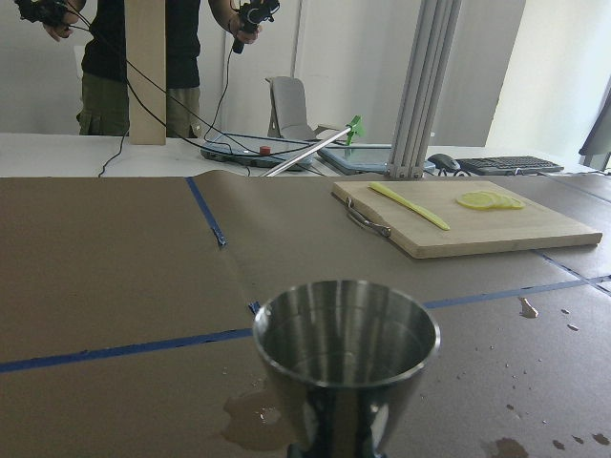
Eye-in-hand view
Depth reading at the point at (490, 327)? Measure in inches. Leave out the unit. 16.2
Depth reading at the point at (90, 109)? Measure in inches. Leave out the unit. 58.0
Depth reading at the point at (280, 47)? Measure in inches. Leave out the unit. 99.5
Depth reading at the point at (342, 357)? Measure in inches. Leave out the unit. 7.8
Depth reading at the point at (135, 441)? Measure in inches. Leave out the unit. 10.1
